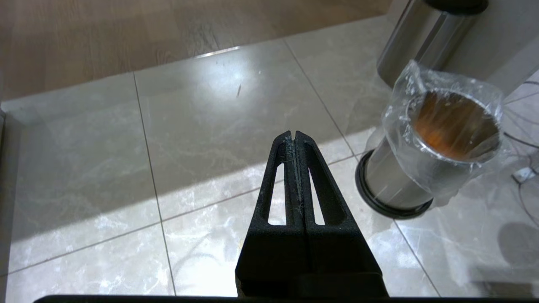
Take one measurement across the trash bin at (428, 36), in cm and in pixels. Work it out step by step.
Real size ≈ 20.1 cm
Edge pixels: (401, 16), (451, 52)
Apparent size = √((451 − 401)² + (52 − 16)²) = 62 px
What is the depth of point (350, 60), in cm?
110.9
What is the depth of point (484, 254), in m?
0.73
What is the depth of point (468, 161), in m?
0.52
